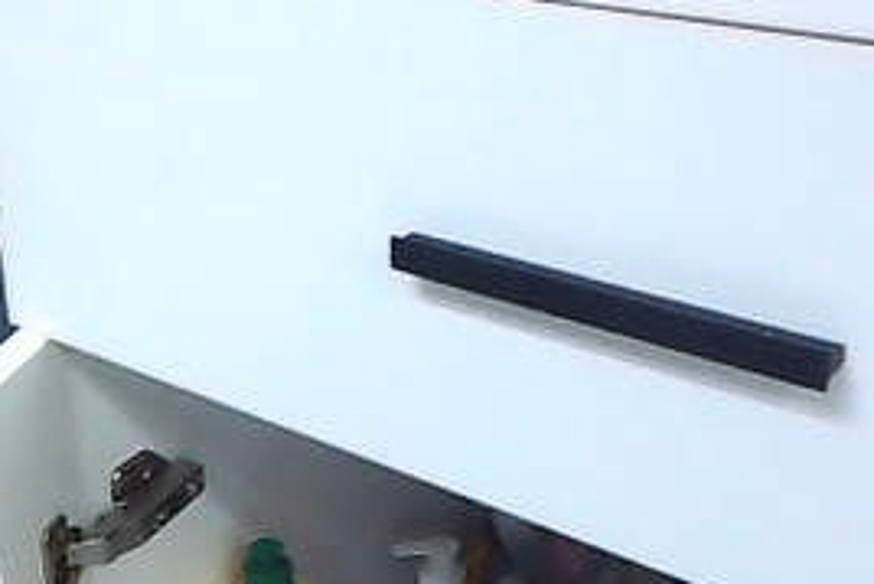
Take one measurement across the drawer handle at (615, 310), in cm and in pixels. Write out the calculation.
Real size ≈ 14.5 cm
Edge pixels: (393, 251), (837, 369)
Size in the image = √((837 − 393)² + (369 − 251)²) = 459 px
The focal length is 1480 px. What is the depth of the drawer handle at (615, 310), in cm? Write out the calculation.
Distance = focal length × real size ÷ size in the image = 1480 × 14.5 ÷ 459 = 46.8 cm
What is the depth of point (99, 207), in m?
0.618
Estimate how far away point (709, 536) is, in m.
0.475
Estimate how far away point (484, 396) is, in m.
0.516
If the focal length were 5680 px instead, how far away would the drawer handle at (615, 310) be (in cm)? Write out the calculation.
Distance = focal length × real size ÷ size in the image = 5680 × 14.5 ÷ 459 = 179.4 cm
